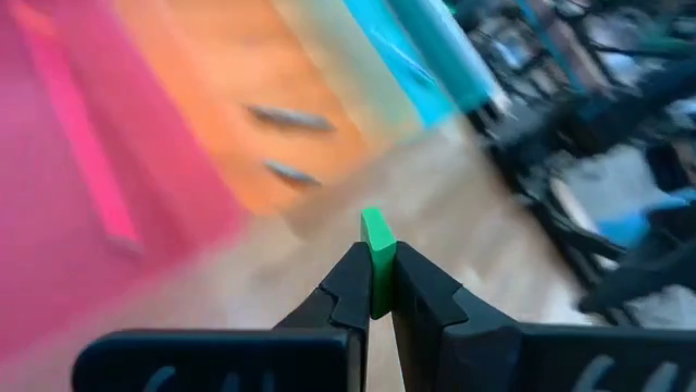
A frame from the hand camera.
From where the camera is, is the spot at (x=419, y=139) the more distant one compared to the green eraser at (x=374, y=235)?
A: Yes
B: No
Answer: A
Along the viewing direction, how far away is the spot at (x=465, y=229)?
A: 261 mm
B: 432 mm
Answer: B
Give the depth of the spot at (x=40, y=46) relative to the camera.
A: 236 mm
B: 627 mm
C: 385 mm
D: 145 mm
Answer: A
